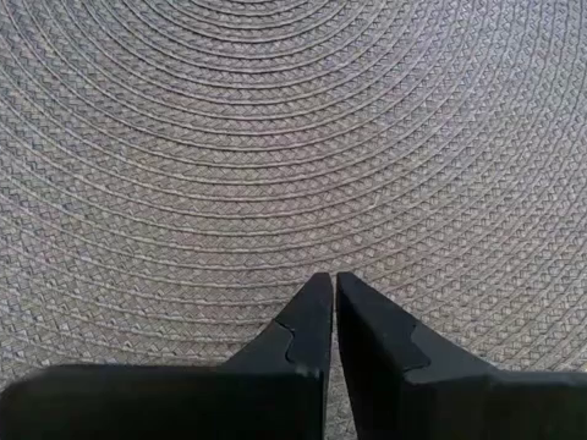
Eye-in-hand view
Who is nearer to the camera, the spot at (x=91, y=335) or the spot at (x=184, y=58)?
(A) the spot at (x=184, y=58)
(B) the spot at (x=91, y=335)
(B)
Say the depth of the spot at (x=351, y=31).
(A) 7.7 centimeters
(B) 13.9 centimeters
(B)
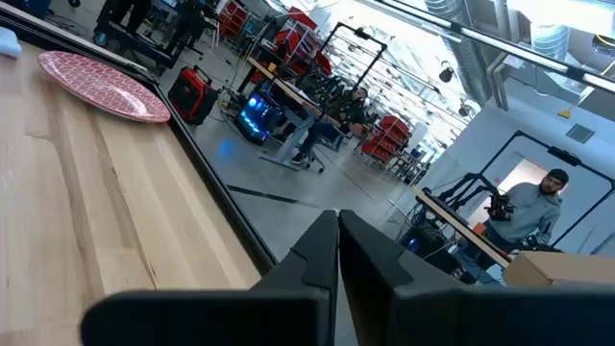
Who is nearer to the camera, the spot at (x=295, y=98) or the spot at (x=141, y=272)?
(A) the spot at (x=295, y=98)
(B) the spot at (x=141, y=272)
(B)
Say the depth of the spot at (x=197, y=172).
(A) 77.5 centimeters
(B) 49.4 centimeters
(B)
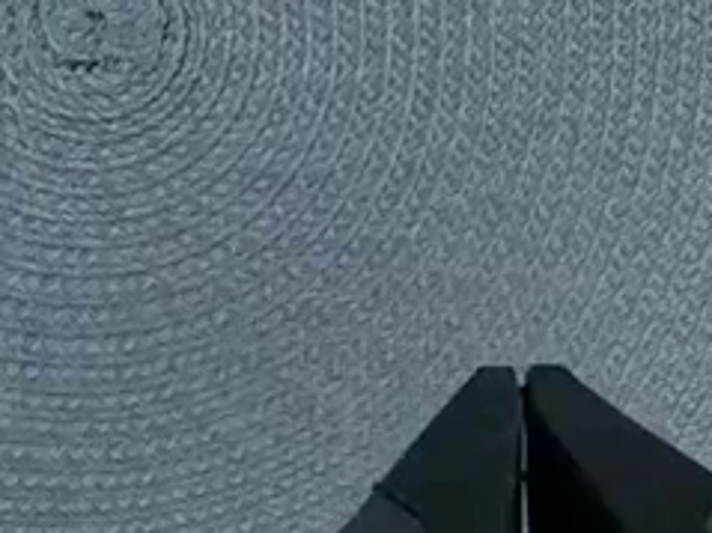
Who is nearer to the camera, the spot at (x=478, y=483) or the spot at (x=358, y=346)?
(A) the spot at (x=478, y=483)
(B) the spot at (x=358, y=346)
(A)
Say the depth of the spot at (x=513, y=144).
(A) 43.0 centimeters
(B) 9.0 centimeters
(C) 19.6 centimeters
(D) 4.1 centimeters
(C)
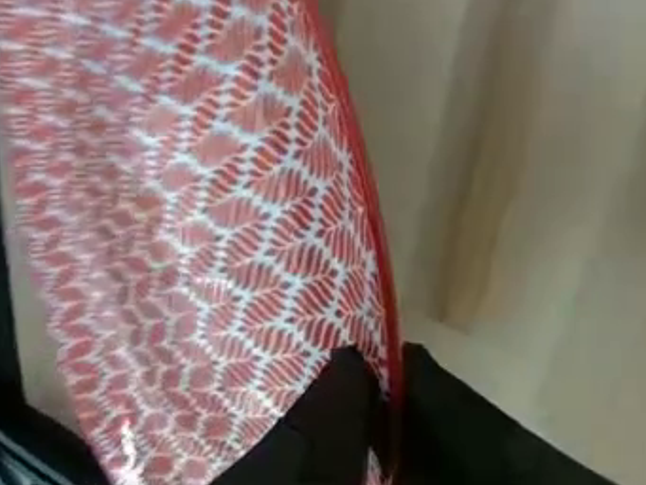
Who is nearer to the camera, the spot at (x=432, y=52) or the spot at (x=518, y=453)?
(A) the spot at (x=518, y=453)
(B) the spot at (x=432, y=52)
(A)
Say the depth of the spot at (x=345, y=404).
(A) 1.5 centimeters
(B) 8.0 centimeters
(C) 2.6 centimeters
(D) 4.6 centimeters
(B)
